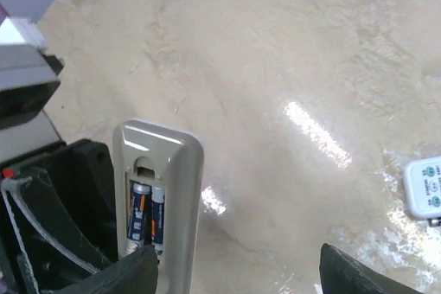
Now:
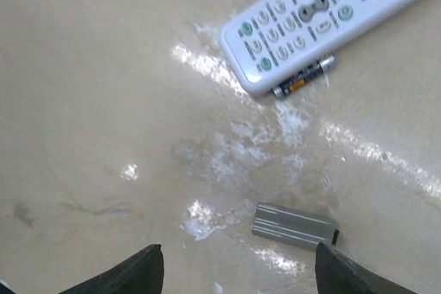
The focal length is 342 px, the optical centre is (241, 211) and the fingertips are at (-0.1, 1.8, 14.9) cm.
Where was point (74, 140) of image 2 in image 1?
[252, 190]
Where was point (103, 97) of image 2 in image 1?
[288, 168]
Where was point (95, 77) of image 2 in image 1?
[288, 151]
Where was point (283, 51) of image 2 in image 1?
out of view
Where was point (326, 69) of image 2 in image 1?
out of view
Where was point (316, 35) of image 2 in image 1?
out of view
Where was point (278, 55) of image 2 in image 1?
out of view
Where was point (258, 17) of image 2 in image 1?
out of view
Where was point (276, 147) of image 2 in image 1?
[415, 260]
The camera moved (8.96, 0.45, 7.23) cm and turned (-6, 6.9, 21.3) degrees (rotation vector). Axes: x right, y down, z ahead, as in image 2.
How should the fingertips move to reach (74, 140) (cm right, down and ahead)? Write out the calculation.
In image 1: (252, 190)
Lens distortion: small
Corrected for the turn = (252, 190) rotated by (6, -6.9, -21.3) degrees = (196, 159)
Parallax in x = 196 - 74 = 122 px
Pixels from centre = 196 - 241 = -45 px
Depth = (focal length · move right - pixels from centre · move ahead) / parallax = (342 · 8.96 - (-45) · 7.23) / 122 = (3064.32 - (-325.35)) / 122 = 3389.67 / 122 = 27.8 cm
Right of the camera = (x - centre x) · depth / focal length = (74 - 241) · 27.8 / 342 = -13.6 cm
Down from the camera = (y - centre y) · depth / focal length = (140 - 211) · 27.8 / 342 = -5.8 cm
From the fingertips = (right, down, depth) - fingertips = (-13.6, -5.8, 27.8) - (-0.1, 1.8, 14.9) = (-13.5, -7.6, 12.9) cm
If I closed now, would that point be between the fingertips? no
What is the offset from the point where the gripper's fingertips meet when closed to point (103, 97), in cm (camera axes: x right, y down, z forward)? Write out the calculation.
In image 1: (288, 168)
Lens distortion: small
Corrected for the turn = (288, 168) rotated by (6, -6.9, -21.3) degrees = (222, 125)
Parallax in x = 222 - 103 = 119 px
Pixels from centre = 222 - 241 = -19 px
Depth = (focal length · move right - pixels from centre · move ahead) / parallax = (342 · 8.96 - (-19) · 7.23) / 119 = (3064.32 - (-137.37)) / 119 = 3201.69 / 119 = 26.9 cm
Right of the camera ≈ -11.0 cm
Down from the camera ≈ -9.1 cm
From the fingertips = (right, down, depth) - fingertips = (-11.0, -9.1, 26.9) - (-0.1, 1.8, 14.9) = (-10.9, -10.9, 12.0) cm
If I closed now, would that point be between the fingertips? no
